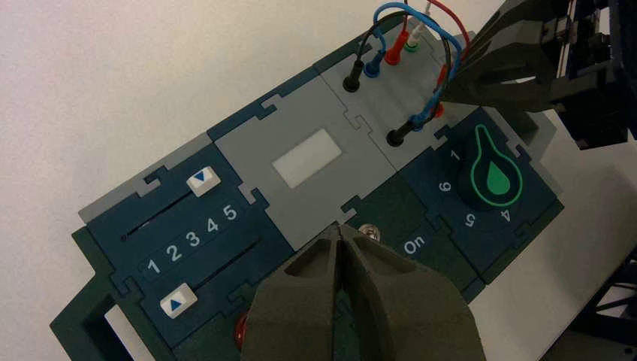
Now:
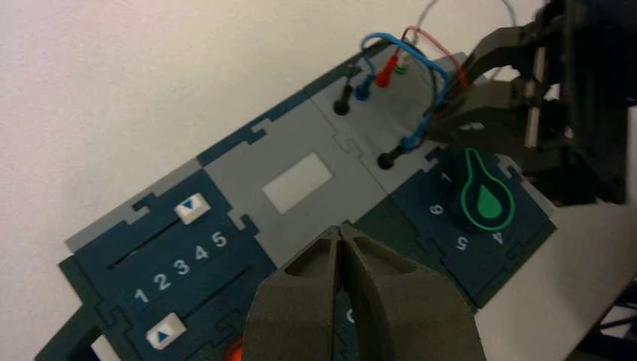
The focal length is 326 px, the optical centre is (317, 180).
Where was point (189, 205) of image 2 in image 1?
[201, 177]
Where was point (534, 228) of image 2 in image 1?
[541, 206]
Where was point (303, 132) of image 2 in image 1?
[313, 108]
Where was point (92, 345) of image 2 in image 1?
[106, 315]
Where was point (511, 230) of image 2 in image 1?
[519, 208]
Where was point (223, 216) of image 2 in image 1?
[234, 189]
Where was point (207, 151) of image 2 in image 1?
[217, 126]
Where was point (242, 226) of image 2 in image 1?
[252, 200]
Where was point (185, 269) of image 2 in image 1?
[197, 241]
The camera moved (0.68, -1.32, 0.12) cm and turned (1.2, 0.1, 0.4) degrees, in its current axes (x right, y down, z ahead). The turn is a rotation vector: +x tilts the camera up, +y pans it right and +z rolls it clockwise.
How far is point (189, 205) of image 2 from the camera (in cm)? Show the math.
Same point in image 1: (201, 177)
Lens distortion: small
Without the rotation = (201, 177) rotated by (-1.2, -0.1, -0.4) degrees = (200, 185)
Shift in y = 185 - 205 = -20 px
Pixels from centre = 185 - 180 = 5 px
Depth = (focal length × move down - pixels from centre × move ahead) / shift = (326 × (-1.32) - 5 × 0.12) / (-20) = (-430.32 - 0.6) / (-20) = -430.92 / (-20) = 21.5 cm
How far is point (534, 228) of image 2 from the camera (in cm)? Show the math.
Same point in image 1: (541, 206)
Lens distortion: small
Without the rotation = (541, 206) rotated by (-1.2, -0.1, -0.4) degrees = (541, 211)
Shift in y = 211 - 228 = -17 px
Pixels from centre = 211 - 180 = 31 px
Depth = (focal length × move down - pixels from centre × move ahead) / shift = (326 × (-1.32) - 31 × 0.12) / (-17) = (-430.32 - 3.72) / (-17) = -434.04 / (-17) = 25.5 cm
